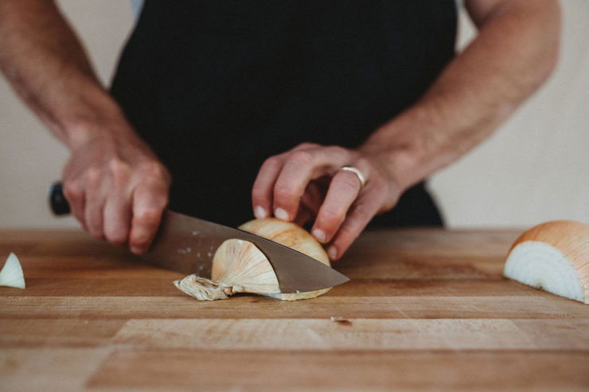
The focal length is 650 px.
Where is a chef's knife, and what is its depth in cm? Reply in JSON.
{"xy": [207, 237], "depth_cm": 56.6}
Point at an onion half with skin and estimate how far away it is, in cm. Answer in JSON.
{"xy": [253, 264], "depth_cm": 50.5}
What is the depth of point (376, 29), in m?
0.748
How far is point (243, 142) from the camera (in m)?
0.742
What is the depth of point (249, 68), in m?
0.729
